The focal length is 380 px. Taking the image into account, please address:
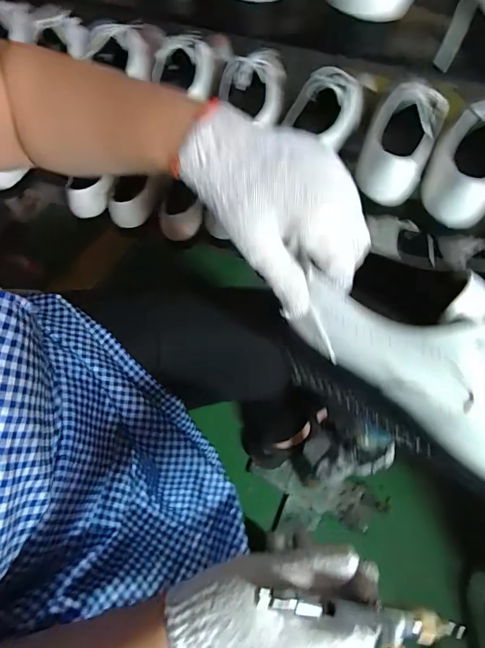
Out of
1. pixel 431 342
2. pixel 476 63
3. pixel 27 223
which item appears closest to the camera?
pixel 431 342

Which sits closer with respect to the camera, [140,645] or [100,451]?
[140,645]

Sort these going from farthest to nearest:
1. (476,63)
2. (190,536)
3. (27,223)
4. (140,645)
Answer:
1. (27,223)
2. (190,536)
3. (476,63)
4. (140,645)

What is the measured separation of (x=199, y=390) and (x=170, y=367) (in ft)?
0.16

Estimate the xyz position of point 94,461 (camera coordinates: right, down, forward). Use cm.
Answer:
(-16.0, 14.5, 43.3)

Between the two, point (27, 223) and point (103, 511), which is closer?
point (103, 511)

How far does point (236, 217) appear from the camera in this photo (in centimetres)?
24.0

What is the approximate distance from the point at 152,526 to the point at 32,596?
15.0 cm

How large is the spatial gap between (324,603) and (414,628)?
0.07 metres

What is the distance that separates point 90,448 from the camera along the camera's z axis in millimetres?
427

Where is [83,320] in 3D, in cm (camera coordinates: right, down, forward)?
(-20.0, -0.8, 48.6)

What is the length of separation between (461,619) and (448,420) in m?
0.73

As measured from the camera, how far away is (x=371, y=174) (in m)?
0.51

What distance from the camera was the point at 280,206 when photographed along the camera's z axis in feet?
0.76

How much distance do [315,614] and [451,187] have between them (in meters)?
0.48

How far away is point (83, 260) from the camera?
113.4 cm

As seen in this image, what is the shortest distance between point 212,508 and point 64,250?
0.91 m

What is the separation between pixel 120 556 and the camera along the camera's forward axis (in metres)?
0.46

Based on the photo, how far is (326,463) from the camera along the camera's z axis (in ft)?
1.72

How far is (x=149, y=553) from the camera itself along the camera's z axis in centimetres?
47.6

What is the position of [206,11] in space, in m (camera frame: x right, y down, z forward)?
(-0.041, -0.359, 0.406)

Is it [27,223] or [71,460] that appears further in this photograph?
[27,223]

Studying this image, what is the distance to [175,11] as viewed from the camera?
0.42 metres
